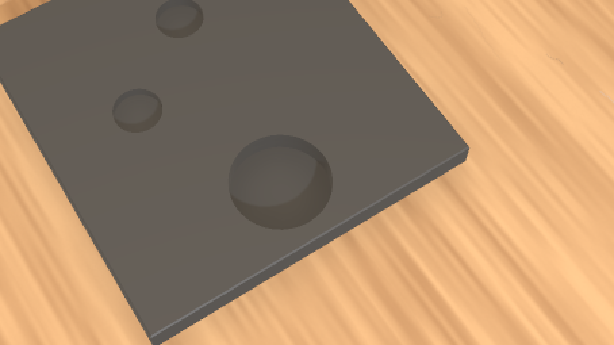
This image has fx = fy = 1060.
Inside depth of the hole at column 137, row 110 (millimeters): 4
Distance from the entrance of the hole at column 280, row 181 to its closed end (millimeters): 8
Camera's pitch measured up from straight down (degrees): 26
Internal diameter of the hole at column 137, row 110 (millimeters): 16
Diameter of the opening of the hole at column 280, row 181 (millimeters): 33
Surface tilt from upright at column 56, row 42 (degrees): 90
